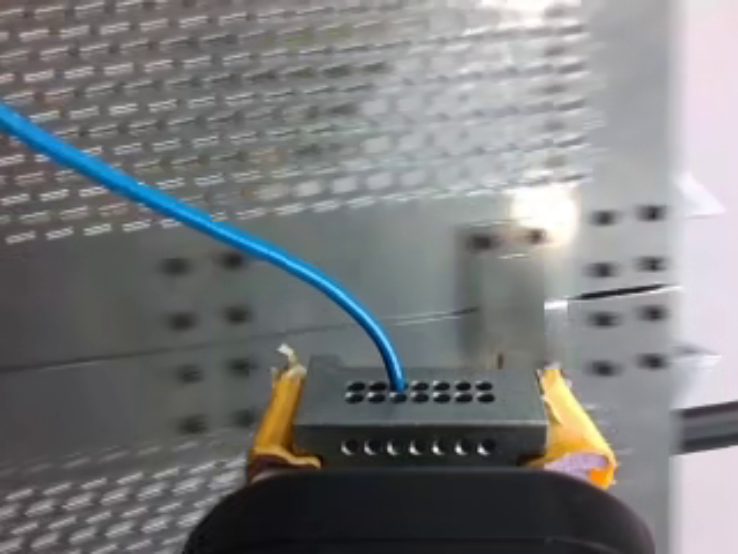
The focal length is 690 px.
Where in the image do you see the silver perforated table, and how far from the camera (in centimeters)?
(437, 116), 38.6 centimeters

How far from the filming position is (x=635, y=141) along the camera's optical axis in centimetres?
39.5

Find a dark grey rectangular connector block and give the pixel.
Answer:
(420, 418)

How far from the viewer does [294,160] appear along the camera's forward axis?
1.261 feet

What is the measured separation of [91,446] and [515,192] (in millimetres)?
278

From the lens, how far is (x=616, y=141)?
1.293 feet

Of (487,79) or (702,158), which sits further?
(702,158)

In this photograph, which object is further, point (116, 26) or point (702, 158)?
point (702, 158)

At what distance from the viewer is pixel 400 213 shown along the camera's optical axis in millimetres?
392

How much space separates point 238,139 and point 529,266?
0.18 meters

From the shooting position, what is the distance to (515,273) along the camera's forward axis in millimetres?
398

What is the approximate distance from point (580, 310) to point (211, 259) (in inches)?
8.45

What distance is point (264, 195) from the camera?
1.266ft

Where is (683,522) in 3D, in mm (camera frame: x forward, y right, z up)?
(456, 213, -166)

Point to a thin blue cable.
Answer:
(390,363)

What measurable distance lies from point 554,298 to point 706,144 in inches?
5.63

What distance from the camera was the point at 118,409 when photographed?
395 millimetres

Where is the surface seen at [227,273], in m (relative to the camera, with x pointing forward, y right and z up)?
(0.390, -0.078, 0.002)

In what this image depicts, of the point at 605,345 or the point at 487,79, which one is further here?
the point at 605,345

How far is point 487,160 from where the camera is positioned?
1.282 feet
